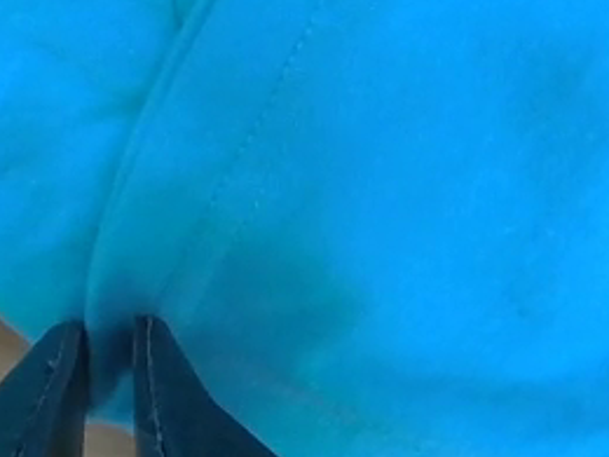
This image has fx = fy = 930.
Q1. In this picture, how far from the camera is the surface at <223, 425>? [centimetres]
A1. 9.8 centimetres

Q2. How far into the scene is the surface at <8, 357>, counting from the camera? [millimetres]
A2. 150 millimetres

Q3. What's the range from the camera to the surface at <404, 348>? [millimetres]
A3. 157 millimetres

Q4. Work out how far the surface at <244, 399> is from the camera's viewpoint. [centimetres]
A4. 15.8 centimetres

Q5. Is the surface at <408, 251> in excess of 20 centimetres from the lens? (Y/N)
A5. N

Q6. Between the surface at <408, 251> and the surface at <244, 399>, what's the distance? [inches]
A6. 1.5 inches

